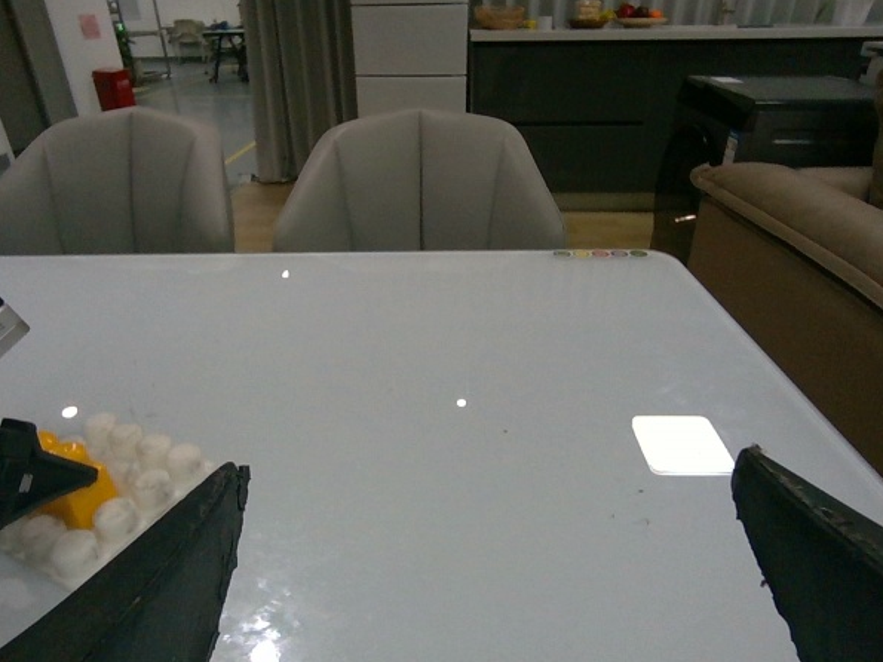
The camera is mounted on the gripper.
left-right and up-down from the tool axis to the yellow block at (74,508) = Left by 0.234 meters and down by 0.222 meters
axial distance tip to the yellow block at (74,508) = 0.201 meters
